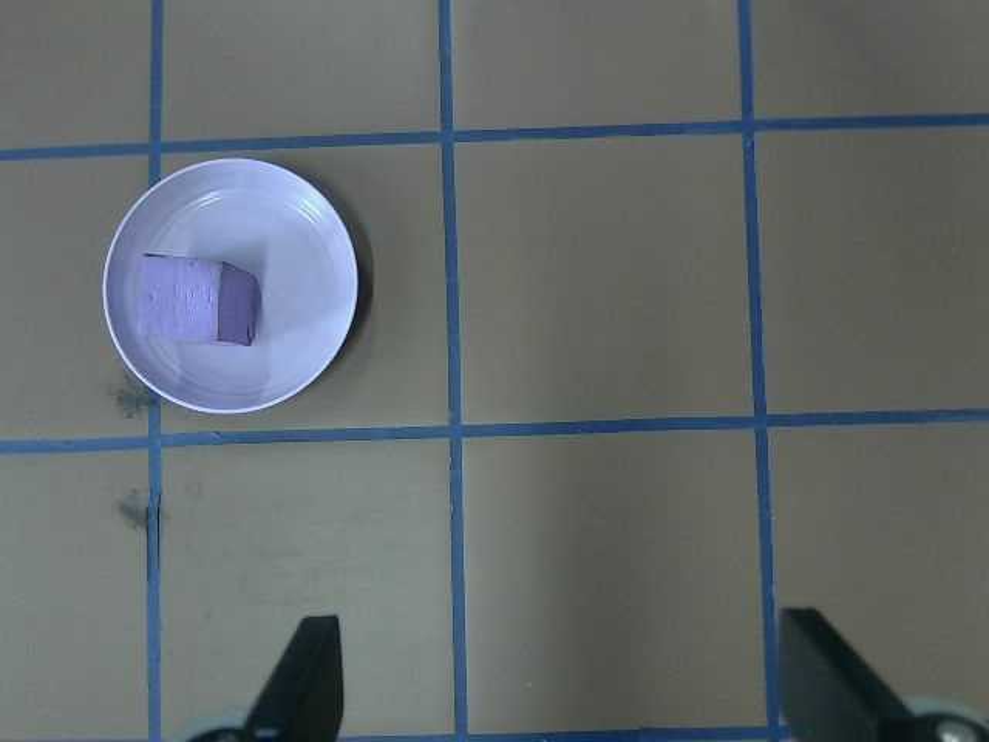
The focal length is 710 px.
- What is the longest measurement of the purple block?
[1] 8.1 cm
[2] 5.0 cm
- [1] 8.1 cm
- How wide should I open the fingers to get around the plate?
[1] 19.7 cm
[2] 8.1 cm
[3] 12.6 cm
[4] 5.2 cm
- [1] 19.7 cm
- To grasp the purple block, what opening width is needed?
[1] 1.4 cm
[2] 0.7 cm
[3] 5.7 cm
[4] 2.9 cm
- [3] 5.7 cm
- Tell me how far into the scene the purple block sits, measured from the camera.
[1] 101.4 cm
[2] 50.9 cm
[3] 71.9 cm
[4] 36.1 cm
- [2] 50.9 cm
